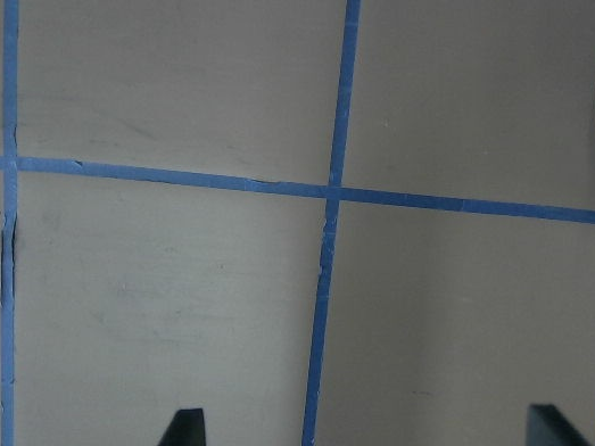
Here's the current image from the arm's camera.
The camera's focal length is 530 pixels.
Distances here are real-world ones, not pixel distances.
What distance separates point (x=441, y=97) from point (x=98, y=254)? Use a full sentence.

The 3D distance between point (x=441, y=97) and point (x=98, y=254) comes to 282 millimetres.

From where this photo was taken, how far away is point (x=98, y=254)? Use a full sentence.

The distance from the camera to point (x=98, y=254) is 407 millimetres.

distance camera point (x=555, y=5)
Use a full sentence.

The estimated depth of point (x=555, y=5) from the camera is 367 millimetres.

